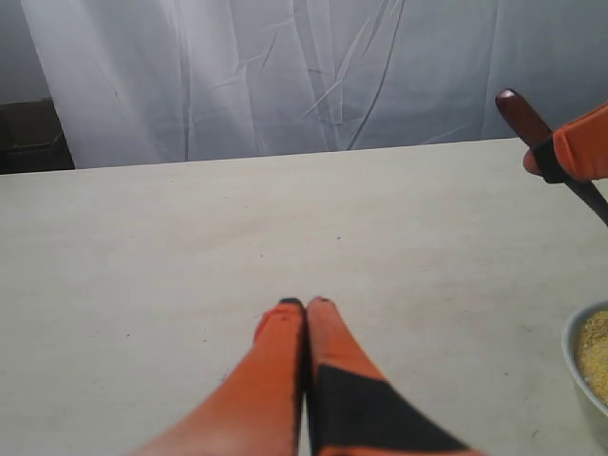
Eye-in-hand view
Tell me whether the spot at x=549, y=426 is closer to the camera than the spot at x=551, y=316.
yes
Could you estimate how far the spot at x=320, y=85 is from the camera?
around 759 millimeters
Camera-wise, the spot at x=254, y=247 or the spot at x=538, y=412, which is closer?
the spot at x=538, y=412
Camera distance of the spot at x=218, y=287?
around 450 millimeters
